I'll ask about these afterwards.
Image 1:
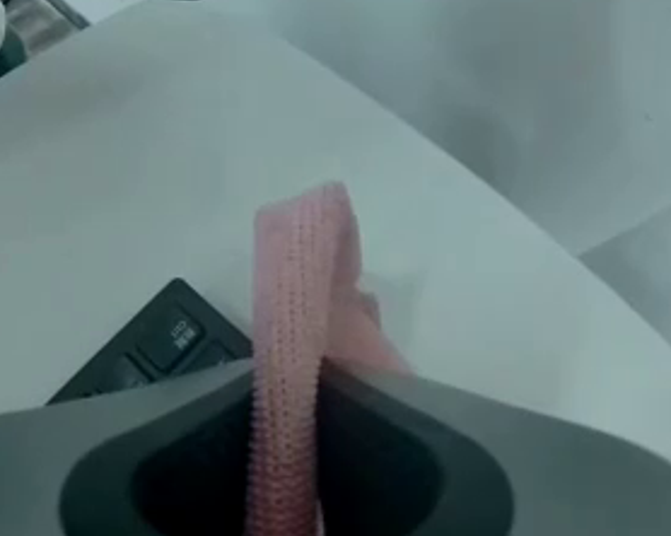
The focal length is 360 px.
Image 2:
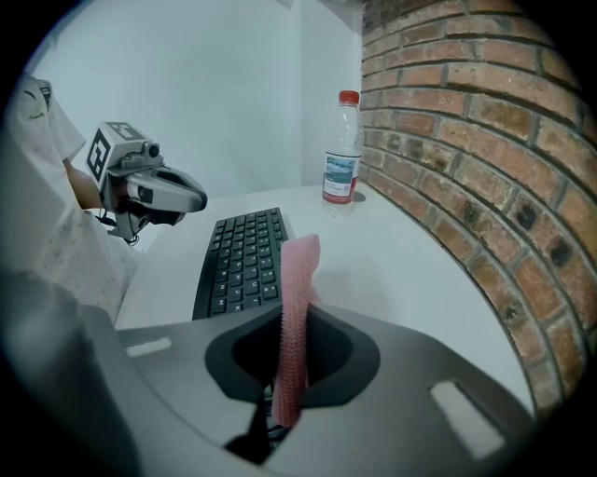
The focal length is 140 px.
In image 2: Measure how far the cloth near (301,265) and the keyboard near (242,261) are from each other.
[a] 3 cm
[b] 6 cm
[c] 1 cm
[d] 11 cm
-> d
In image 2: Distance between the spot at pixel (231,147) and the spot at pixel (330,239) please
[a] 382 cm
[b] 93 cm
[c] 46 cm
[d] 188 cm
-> c
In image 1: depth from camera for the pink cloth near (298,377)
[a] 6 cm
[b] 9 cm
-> b
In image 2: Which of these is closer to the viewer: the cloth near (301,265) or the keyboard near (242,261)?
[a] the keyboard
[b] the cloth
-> b
